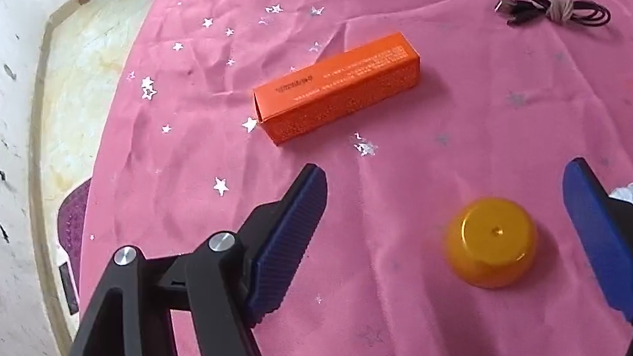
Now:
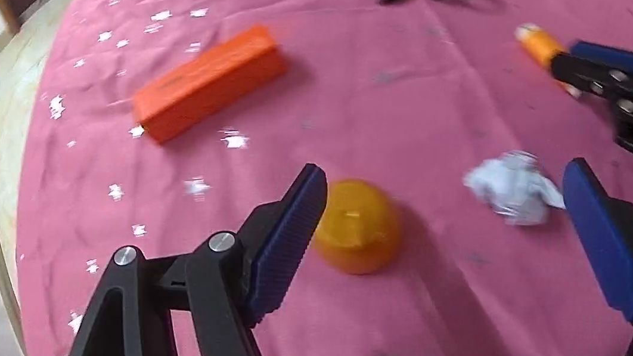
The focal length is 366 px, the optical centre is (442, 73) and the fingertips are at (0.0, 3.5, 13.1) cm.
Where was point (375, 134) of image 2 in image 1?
[509, 154]
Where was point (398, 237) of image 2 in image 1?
[532, 255]
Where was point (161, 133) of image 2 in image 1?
[282, 132]
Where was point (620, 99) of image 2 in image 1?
out of view
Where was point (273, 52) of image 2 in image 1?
[415, 63]
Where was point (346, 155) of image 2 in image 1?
[479, 172]
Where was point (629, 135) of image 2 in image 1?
out of view
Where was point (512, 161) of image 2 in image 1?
out of view
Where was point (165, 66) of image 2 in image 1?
[282, 62]
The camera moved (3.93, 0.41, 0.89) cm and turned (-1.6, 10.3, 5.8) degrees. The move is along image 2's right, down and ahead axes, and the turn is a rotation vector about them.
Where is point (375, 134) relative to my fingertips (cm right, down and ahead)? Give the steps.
In image 1: (509, 154)
Lens distortion: small
Without the rotation = (509, 154) rotated by (1.6, -10.3, -5.8) degrees = (450, 138)
Parallax in x = 450 - 375 = 75 px
Pixels from centre = 450 - 442 = 8 px
Depth = (focal length × move right - pixels from centre × move ahead) / parallax = (366 × 3.93 - 8 × 0.89) / 75 = (1438.38 - 7.12) / 75 = 1431.26 / 75 = 19.1 cm
Right of the camera = (x - centre x) × depth / focal length = (375 - 442) × 19.1 / 366 = -3.5 cm
Down from the camera = (y - centre y) × depth / focal length = (134 - 73) × 19.1 / 366 = 3.2 cm
From the fingertips = (right, down, depth) - fingertips = (-3.5, 3.2, 19.1) - (0.0, 3.5, 13.1) = (-3.5, -0.3, 6.0) cm
Between the fingers? no
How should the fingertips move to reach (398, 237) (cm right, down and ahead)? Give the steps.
In image 1: (532, 255)
Lens distortion: too large to triangulate
Depth by eye ≈ 14.0 cm
Right of the camera ≈ -1.8 cm
Down from the camera ≈ 6.8 cm
From the fingertips = (right, down, depth) - fingertips = (-1.8, 6.8, 14.0) - (0.0, 3.5, 13.1) = (-1.8, 3.3, 0.9) cm
Between the fingers? no
